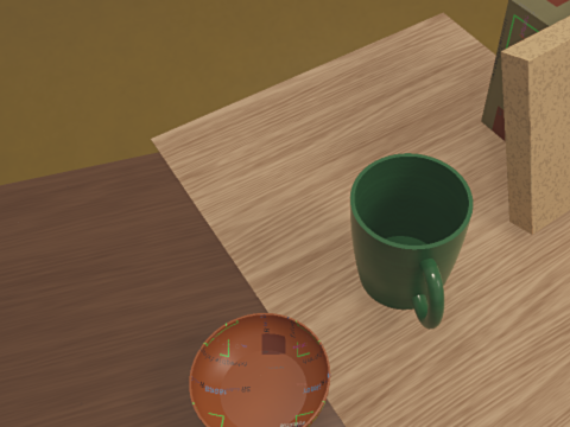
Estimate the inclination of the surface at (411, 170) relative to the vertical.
roughly 1°
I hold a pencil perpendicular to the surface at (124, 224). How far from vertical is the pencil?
roughly 0°
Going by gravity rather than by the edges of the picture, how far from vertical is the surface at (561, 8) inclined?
roughly 90°
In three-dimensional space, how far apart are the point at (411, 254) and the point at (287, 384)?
roughly 119 mm
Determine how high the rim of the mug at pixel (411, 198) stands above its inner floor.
roughly 82 mm
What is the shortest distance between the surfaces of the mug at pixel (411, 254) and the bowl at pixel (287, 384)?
roughly 53 mm
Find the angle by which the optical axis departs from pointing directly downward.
roughly 38°
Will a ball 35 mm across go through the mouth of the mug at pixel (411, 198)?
yes
